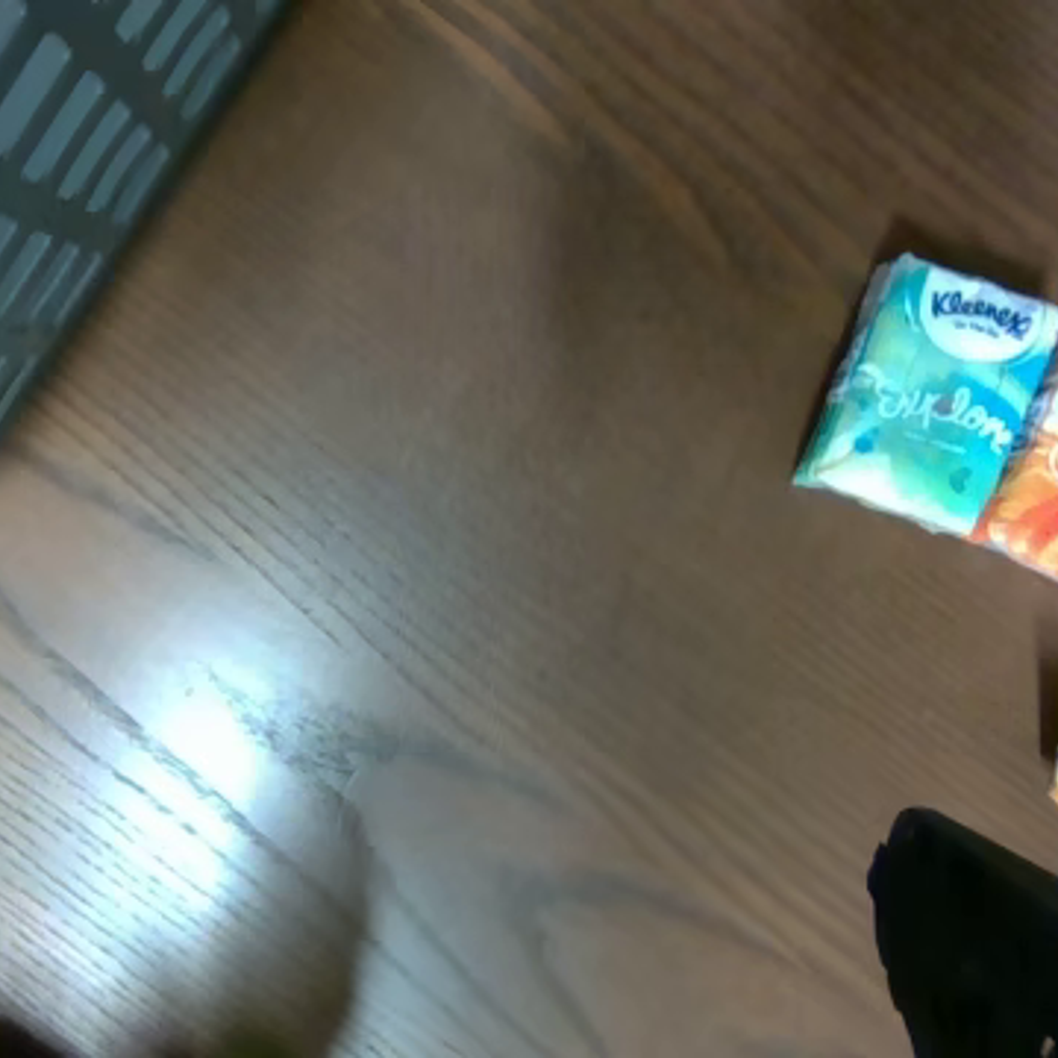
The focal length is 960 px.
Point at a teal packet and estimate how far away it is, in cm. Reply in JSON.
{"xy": [956, 339], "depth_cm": 28.1}
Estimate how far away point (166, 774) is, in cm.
34.3
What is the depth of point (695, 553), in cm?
32.3
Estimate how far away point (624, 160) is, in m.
0.311
